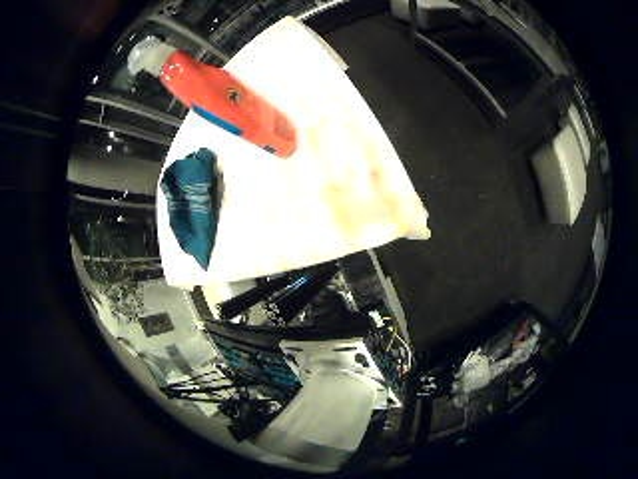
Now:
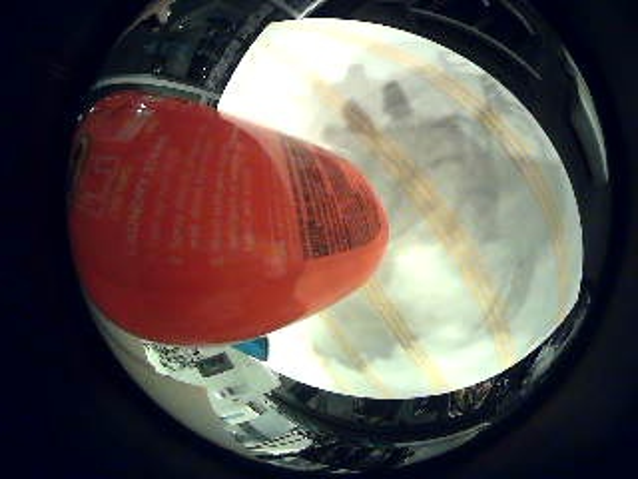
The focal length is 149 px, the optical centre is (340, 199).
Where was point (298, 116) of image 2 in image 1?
[277, 96]
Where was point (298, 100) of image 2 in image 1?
[280, 88]
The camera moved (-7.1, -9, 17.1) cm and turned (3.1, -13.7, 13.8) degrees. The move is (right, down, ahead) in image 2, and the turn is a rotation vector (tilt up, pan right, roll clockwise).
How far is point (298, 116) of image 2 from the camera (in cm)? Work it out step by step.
Same point in image 1: (277, 96)
Lens distortion: too large to triangulate
Estimated depth ≈ 15.1 cm
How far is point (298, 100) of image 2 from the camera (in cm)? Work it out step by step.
Same point in image 1: (280, 88)
Lens distortion: too large to triangulate
Estimated depth ≈ 15.4 cm
